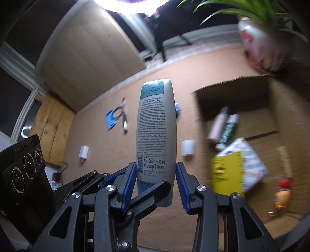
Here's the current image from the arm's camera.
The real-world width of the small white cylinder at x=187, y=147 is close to twenty-five millimetres.
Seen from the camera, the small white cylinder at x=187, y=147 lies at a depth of two hundred seventeen millimetres.
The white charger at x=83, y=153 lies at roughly three hundred eighty-seven millimetres from the camera.
